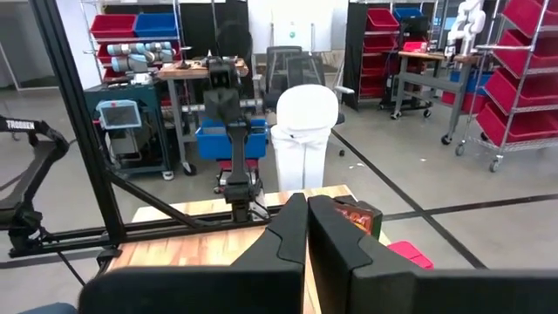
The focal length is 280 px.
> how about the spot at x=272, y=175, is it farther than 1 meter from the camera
Yes
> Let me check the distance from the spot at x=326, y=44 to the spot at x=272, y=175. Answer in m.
3.41 meters
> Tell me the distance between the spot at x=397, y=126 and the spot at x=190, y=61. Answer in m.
Roughly 2.88 meters.
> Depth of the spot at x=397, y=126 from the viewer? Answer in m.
Approximately 4.03 meters.
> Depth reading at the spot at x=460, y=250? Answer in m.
It's about 1.78 meters away.
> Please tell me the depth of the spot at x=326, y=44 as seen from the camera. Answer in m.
Estimated at 5.13 meters.
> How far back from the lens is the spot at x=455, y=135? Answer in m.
About 3.46 meters from the camera.
